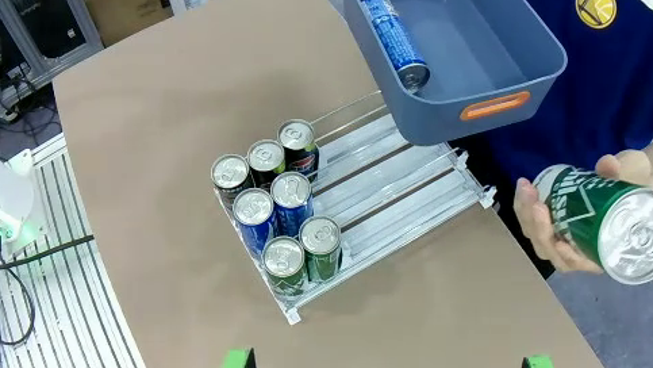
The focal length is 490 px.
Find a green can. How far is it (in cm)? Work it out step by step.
Location: (319, 230)
Opposite edges: (304, 250), (339, 247)
Size in the image = sqrt((339 - 304)^2 + (250 - 247)^2) = 35 px
Physical size: about 4.3 cm
Depth = focal length * physical size / size in the image = 490 * 4.3 / 35 = 60.2 cm
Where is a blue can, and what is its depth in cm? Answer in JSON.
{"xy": [413, 71], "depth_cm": 52.2}
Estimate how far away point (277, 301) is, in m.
0.686
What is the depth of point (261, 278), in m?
0.707
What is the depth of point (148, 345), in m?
0.649
